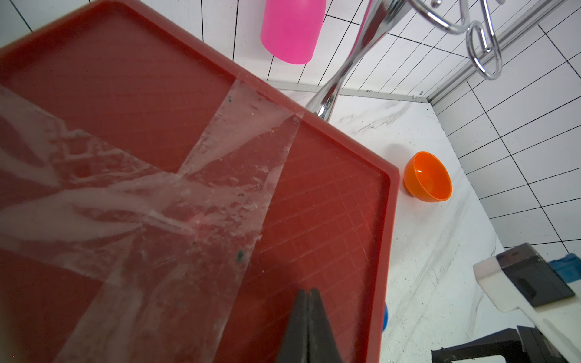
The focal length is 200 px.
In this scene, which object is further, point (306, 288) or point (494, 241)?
point (494, 241)

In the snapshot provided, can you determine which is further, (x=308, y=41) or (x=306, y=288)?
(x=308, y=41)

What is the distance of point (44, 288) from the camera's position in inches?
2.99

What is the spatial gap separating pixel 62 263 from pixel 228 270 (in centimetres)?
6.3

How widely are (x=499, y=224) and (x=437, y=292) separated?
35.6 centimetres

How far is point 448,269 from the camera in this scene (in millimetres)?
447

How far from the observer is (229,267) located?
3.74 inches

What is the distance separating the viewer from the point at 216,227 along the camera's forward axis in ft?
0.327

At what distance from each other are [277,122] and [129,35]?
0.102m

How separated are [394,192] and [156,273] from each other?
143 mm

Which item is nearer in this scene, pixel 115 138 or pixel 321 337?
pixel 321 337

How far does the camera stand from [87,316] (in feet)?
0.250

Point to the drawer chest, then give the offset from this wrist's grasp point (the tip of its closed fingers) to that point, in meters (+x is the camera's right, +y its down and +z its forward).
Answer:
[329, 204], offset (0.027, -0.038, 0.028)

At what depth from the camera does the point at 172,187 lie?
0.100m

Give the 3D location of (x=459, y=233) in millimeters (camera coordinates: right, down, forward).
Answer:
(431, 117, 502)

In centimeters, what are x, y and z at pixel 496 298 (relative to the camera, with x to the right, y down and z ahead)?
(16.3, 8.3, 15.6)

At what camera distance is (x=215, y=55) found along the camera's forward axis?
0.436 feet

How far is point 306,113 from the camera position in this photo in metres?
0.141
